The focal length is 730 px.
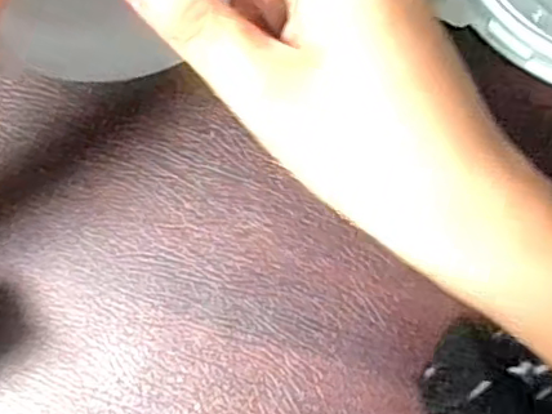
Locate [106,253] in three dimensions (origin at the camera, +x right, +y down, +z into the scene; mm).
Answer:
(-69, 18, 310)

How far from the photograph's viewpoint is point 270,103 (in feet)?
0.650

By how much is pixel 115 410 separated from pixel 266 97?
0.164m

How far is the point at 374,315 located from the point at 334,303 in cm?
1.7

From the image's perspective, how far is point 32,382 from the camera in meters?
0.306

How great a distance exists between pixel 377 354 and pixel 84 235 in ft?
0.427

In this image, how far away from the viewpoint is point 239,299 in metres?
0.307

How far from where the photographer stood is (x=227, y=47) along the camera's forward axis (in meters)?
0.195

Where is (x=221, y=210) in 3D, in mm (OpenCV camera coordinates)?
(-23, 1, 313)

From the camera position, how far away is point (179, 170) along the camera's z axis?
314 millimetres

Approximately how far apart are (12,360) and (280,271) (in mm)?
112

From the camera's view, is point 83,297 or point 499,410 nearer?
point 499,410

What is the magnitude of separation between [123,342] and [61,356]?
0.025m

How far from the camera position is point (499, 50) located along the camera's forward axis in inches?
12.37

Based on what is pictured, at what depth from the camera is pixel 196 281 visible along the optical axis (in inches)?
12.10

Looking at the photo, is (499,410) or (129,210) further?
(129,210)

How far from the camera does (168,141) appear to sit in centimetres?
31.6

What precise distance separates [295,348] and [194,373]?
1.65 inches

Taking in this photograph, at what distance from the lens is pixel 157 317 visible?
307 mm

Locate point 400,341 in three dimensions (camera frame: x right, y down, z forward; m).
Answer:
(0.051, 0.054, 0.305)
